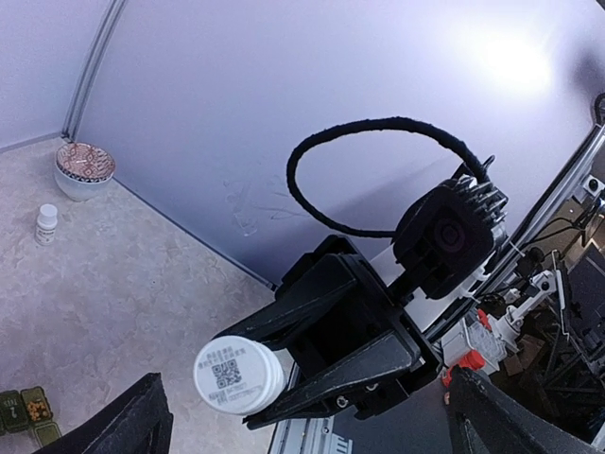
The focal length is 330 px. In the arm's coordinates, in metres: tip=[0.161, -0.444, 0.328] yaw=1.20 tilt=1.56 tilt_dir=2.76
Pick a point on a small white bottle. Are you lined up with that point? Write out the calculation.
Small white bottle: at (237, 375)
Going straight down, the gripper lands at: (268, 426)
Gap right in the picture: about -0.020 m
Gap up in the picture: about 0.003 m
Picture right, in the arm's axes = (cos(yaw), sin(yaw)) = (cos(1.20), sin(1.20)) = (0.362, 0.932)
Picture up, in the arm's axes = (-sin(yaw), cos(yaw)) = (-0.932, 0.362)
Move = gap right * picture right + gap up * picture up = -0.020 * (0.362, 0.932) + 0.003 * (-0.932, 0.362) = (-0.010, -0.018) m
Goal = tip + move = (0.161, -0.444) + (-0.010, -0.018) = (0.151, -0.462) m
Distance to move = sqrt((-0.010)^2 + (-0.018)^2) = 0.021 m
Lined up (within 0.02 m)? 0.021 >= 0.02, so no
